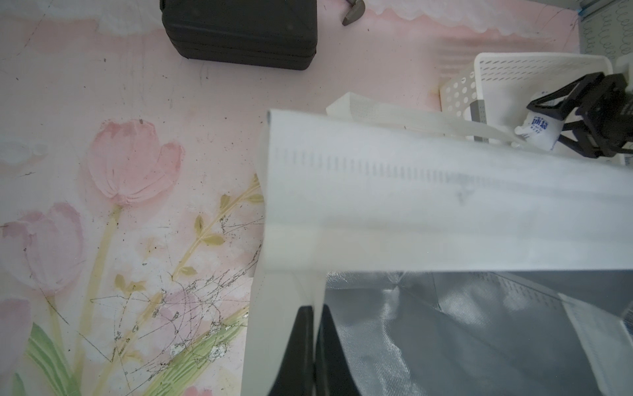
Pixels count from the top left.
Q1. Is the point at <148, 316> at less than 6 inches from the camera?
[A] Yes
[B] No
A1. [B] No

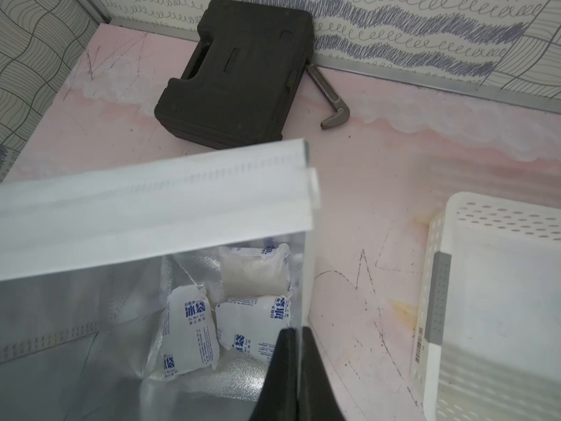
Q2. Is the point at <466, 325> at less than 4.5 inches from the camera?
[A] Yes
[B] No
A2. [B] No

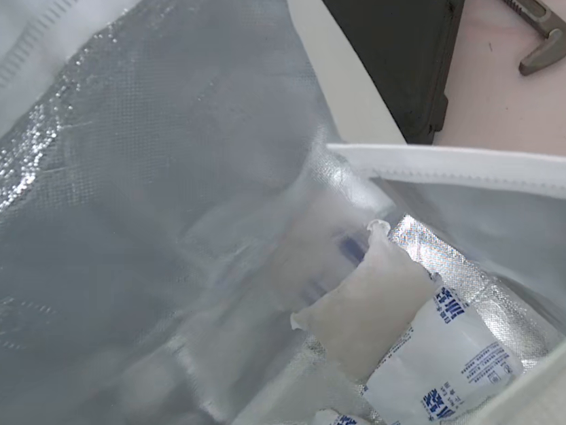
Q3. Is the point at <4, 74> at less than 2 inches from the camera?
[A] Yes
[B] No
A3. [B] No

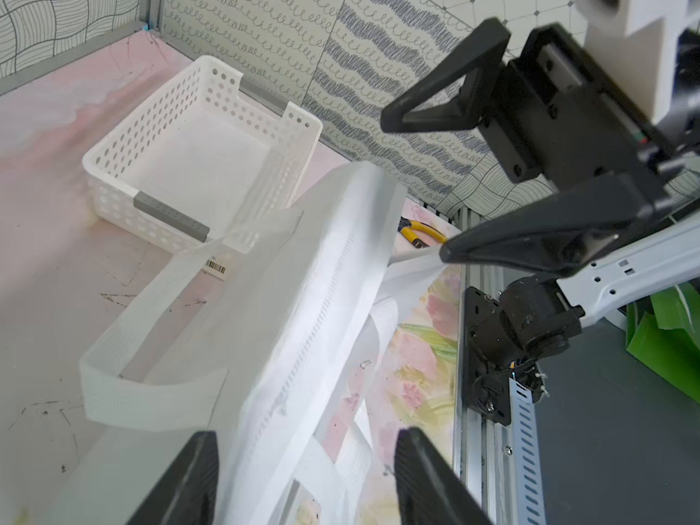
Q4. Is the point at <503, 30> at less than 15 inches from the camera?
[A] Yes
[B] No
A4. [A] Yes

